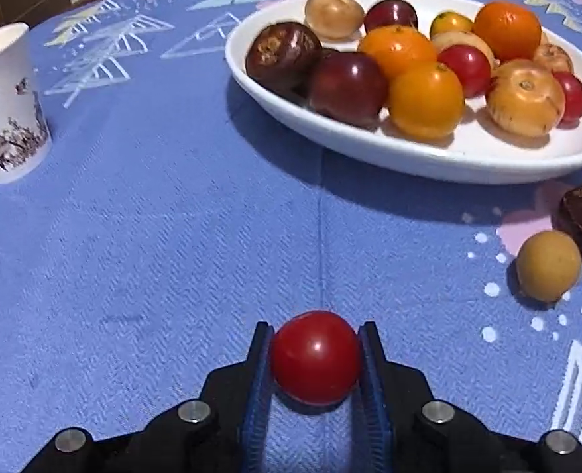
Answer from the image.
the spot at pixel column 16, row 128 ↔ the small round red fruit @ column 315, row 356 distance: 212 millimetres.
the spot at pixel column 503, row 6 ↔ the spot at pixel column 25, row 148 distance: 311 millimetres.
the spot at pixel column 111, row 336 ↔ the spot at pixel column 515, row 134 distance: 220 millimetres.
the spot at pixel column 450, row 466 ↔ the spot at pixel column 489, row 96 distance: 187 millimetres.
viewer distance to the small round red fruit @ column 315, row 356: 109 millimetres.
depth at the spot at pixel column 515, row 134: 196 millimetres.
